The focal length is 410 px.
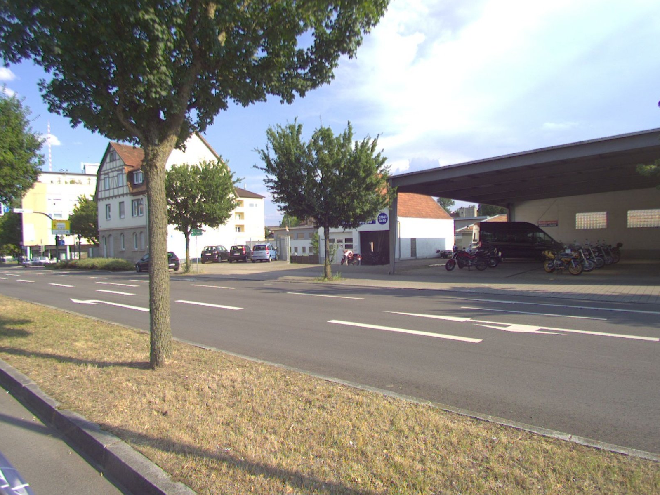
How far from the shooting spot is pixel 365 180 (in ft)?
56.8

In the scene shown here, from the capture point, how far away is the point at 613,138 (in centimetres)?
1524

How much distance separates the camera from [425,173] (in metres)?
19.9

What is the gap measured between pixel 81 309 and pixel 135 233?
29165 mm

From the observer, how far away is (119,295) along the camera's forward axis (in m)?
14.5

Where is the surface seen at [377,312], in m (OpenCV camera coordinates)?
(1.10, 1.47, 9.66)

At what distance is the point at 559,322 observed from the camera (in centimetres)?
817

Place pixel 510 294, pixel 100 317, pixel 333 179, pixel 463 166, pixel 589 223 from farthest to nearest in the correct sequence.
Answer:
pixel 589 223
pixel 463 166
pixel 333 179
pixel 510 294
pixel 100 317

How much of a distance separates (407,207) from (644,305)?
25619mm

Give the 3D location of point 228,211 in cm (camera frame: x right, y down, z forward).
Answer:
(-673, -228, 2687)

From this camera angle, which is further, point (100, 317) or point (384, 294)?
point (384, 294)

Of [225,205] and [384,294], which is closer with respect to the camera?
[384,294]

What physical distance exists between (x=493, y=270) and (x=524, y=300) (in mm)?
10890

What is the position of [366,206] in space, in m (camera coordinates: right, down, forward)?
(1.58, -1.73, 18.17)

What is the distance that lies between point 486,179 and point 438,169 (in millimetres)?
4268

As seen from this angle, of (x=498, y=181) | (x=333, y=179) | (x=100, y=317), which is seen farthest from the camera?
(x=498, y=181)

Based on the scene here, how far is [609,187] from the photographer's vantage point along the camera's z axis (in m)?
28.7

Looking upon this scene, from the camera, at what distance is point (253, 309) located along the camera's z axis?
10.2 meters

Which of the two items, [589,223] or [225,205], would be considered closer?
[225,205]

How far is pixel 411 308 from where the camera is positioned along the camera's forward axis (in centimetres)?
1031

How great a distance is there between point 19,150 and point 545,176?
21206 millimetres

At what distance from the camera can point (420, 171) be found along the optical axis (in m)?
19.6

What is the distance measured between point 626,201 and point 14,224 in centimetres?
9258
